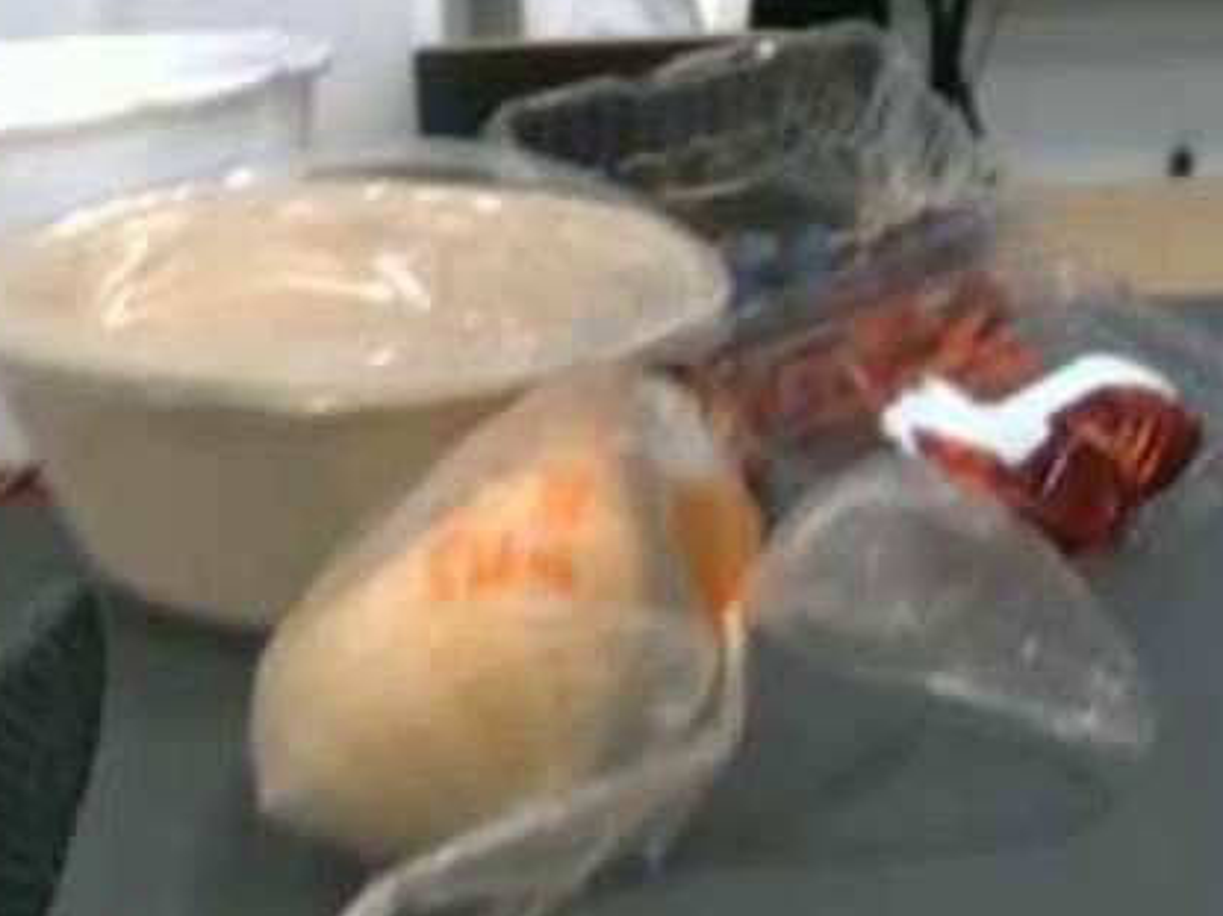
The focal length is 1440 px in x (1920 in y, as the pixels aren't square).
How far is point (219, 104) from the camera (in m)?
0.469
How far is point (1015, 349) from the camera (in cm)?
50.1
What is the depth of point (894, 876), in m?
0.280
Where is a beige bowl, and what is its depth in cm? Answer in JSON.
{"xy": [193, 446], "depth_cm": 32.8}
